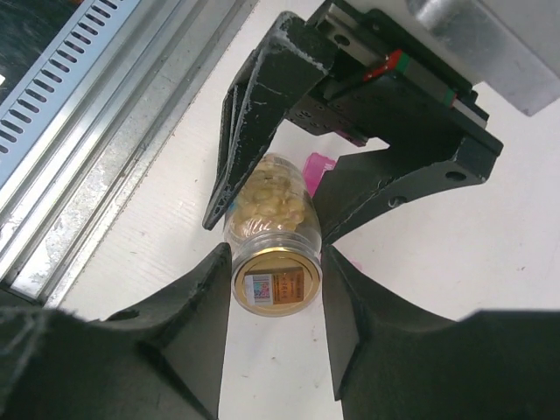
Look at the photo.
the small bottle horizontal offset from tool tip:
Left by 3 mm.
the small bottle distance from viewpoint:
151 mm.
